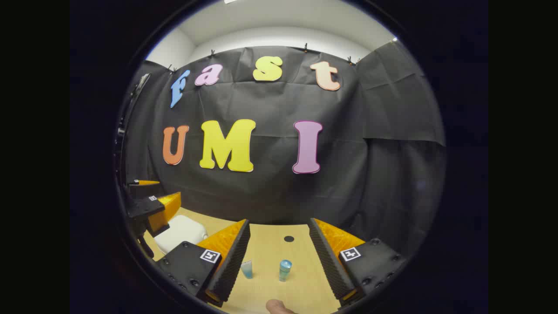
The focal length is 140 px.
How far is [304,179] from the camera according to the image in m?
0.785

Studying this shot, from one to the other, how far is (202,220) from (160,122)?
845 mm

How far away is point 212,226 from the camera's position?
725mm

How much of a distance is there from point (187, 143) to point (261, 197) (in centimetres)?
60.2

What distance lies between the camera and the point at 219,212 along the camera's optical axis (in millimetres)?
827

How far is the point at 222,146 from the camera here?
74.5 cm

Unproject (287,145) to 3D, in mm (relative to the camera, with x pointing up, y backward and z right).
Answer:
(147, -743, 53)

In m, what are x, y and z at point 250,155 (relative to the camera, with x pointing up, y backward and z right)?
(0.092, -0.755, -0.144)

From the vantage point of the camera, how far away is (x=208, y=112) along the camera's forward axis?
71.1 centimetres

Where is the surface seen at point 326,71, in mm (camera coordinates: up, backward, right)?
(719, -670, 315)

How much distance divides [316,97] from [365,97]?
0.384m

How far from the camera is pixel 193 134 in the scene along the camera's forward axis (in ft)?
2.445

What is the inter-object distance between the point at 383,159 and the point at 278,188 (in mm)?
671

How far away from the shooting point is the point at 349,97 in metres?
0.704

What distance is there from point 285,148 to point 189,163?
1.960ft

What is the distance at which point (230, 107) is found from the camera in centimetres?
70.3

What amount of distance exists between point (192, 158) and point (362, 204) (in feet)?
3.806

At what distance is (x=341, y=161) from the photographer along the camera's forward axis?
2.560 feet
